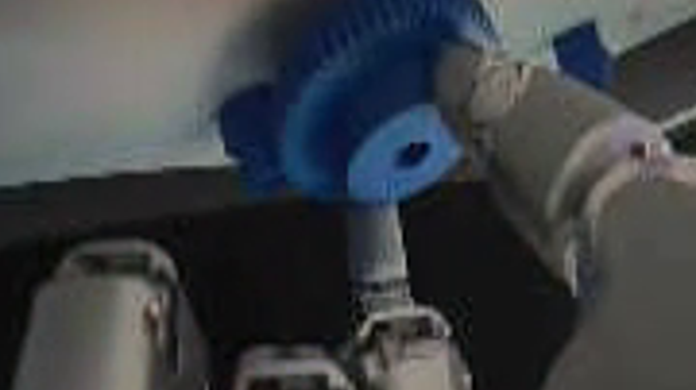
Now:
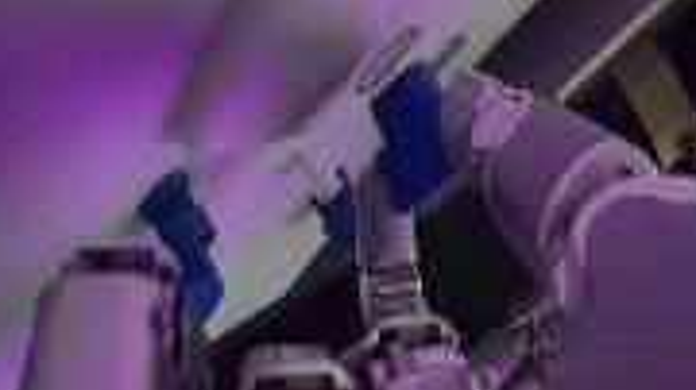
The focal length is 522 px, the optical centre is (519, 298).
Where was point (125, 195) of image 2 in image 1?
out of view
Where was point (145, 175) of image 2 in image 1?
out of view
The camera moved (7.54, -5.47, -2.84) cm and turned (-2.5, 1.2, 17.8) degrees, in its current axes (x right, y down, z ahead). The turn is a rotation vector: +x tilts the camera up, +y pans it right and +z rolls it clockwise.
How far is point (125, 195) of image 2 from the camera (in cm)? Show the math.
Match in image 1: out of view, so can't triangulate
Estimated depth ~ 9.9 cm
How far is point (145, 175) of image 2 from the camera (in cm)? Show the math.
Match in image 1: out of view, so can't triangulate
Estimated depth ~ 10.0 cm
